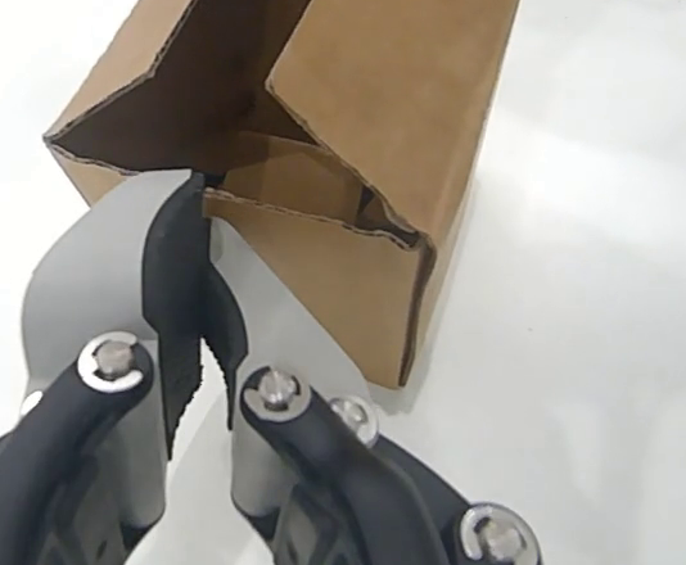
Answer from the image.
**How far off is the point at (135, 357) from whoever took this picture? Round it.**
approx. 8 cm

**depth from camera for the point at (463, 289)
Round it.**
approx. 19 cm

**Is the distance from the camera to the carton @ (409, 55) smaller than the distance from the camera to the point at (555, 166)? Return a boolean.**
true

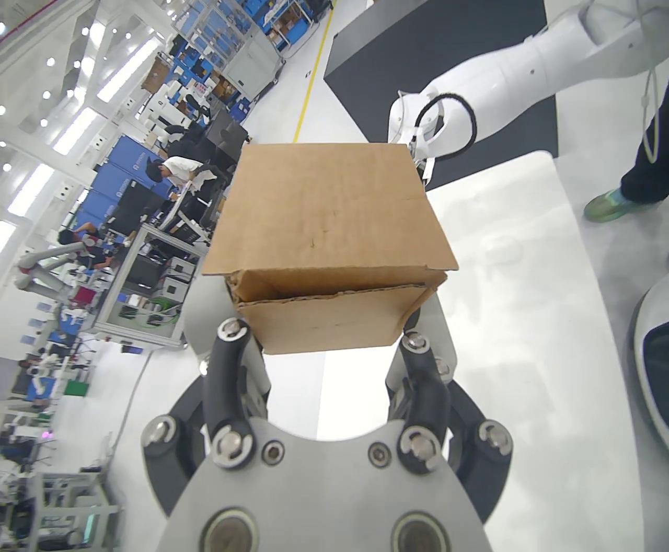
**How far off is the point at (208, 77) from whoever took this picture? Round it.**
approx. 623 cm

**depth from camera for the carton @ (323, 230)
Round it.**
approx. 9 cm

**Is the distance from the camera to the point at (157, 302) smaller than the distance from the camera to the point at (536, 513)? Return a boolean.**
false

